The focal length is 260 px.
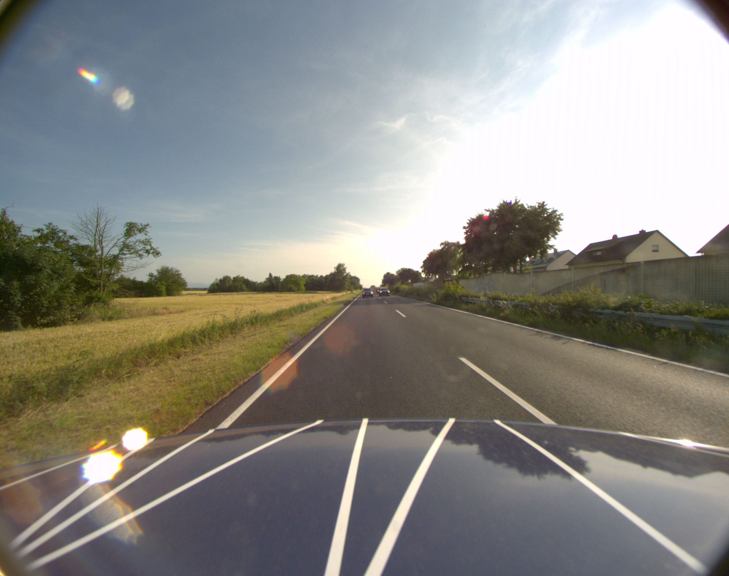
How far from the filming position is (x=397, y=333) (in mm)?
9245

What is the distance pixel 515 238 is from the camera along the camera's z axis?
37794 mm

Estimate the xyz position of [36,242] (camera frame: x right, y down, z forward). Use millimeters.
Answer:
(-20890, -3033, 16230)

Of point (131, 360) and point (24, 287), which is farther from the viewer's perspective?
point (24, 287)

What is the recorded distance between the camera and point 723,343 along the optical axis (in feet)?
17.4

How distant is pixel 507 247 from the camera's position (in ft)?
124

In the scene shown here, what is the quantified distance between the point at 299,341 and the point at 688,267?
75.4 feet

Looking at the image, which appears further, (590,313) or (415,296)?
(415,296)

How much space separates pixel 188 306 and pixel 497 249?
48.7 metres

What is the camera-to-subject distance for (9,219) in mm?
15191

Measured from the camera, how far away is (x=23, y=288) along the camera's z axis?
14.4m

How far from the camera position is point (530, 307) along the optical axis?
1092cm

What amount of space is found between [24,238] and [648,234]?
70.3 meters

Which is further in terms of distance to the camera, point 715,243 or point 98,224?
point 715,243

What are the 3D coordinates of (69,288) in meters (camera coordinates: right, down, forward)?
(-20.52, -0.17, 17.74)

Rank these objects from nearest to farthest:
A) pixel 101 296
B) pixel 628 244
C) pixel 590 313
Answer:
pixel 590 313 < pixel 101 296 < pixel 628 244

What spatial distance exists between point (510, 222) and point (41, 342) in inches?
1865

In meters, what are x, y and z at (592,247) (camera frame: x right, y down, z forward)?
(43.75, -8.36, 49.42)

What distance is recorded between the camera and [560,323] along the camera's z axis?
892 cm

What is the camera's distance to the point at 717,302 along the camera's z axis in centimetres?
1416

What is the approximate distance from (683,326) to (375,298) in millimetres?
31996

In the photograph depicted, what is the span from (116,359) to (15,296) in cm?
1386

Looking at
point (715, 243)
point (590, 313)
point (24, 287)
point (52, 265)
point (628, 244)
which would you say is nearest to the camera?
point (590, 313)
